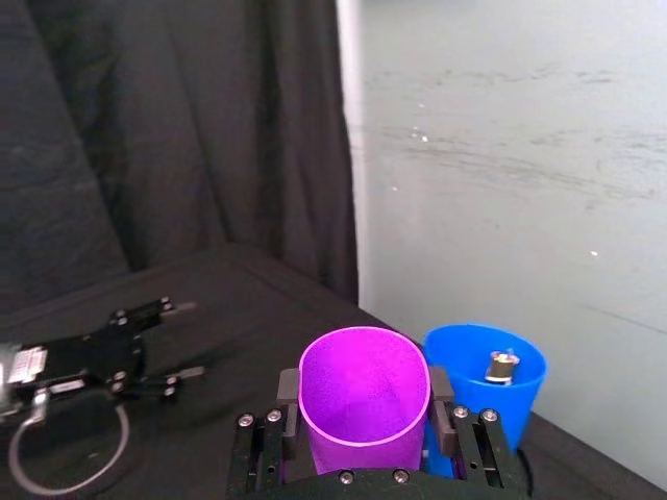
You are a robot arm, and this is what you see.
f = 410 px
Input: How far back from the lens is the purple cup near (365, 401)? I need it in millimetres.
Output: 177
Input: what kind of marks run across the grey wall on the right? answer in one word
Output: scuffs
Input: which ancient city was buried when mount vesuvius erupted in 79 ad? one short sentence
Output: pompeii was buried by the eruption, along with nearby herculaneum.
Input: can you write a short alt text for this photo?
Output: a robot gripper holds a purple cup next to a blue cup, with another robot arm off to the left.
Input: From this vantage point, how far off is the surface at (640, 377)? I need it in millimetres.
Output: 597
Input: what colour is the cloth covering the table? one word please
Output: black
